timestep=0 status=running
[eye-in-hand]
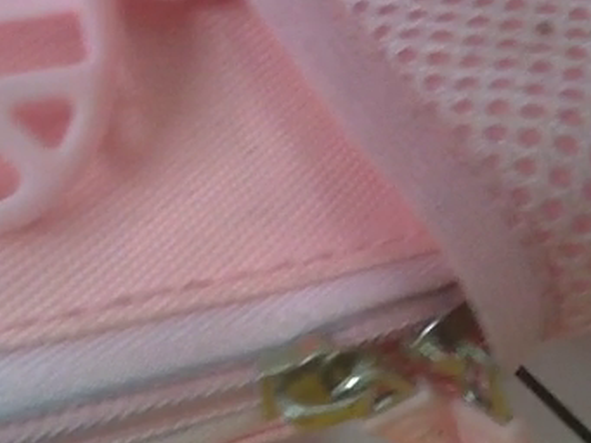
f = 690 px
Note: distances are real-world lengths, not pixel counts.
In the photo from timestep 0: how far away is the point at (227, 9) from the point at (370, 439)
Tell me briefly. About 5.4 inches.
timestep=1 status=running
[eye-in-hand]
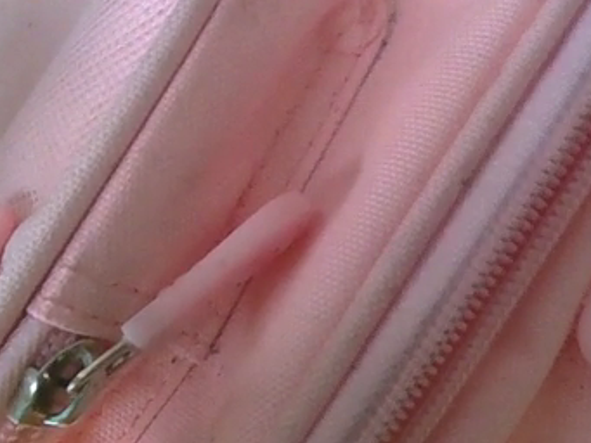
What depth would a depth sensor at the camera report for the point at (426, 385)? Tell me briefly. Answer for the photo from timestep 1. Approximately 3.4 inches.
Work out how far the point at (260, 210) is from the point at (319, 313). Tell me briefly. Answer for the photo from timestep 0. About 0.6 inches apart.
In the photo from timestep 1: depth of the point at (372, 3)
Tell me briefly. That's 4.5 inches.
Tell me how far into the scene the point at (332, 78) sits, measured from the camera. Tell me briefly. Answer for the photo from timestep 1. About 4.5 inches.
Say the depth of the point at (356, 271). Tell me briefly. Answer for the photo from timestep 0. Looks like 3.3 inches.
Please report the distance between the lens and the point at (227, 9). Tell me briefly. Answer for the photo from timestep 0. Roughly 3.5 inches.
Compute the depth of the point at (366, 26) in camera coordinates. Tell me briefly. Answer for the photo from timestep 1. Close to 4.4 inches.
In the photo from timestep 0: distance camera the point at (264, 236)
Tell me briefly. 3.3 inches.
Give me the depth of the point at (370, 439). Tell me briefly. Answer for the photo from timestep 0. Around 7.5 inches.
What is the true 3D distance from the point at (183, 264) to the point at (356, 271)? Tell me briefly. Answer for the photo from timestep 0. Close to 0.8 inches.
